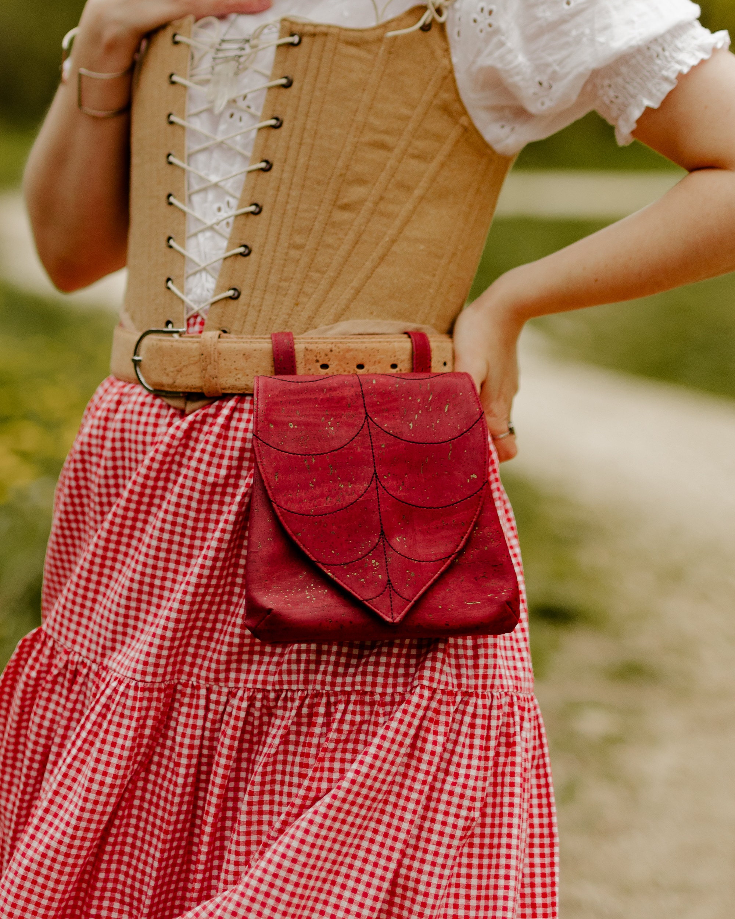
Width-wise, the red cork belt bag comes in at 18.6 cm.
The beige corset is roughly 30.0 cm across.
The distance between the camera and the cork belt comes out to 97.5 cm.
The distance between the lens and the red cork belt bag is 92.5 cm.
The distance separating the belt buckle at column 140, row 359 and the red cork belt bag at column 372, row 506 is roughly 23.9 cm.
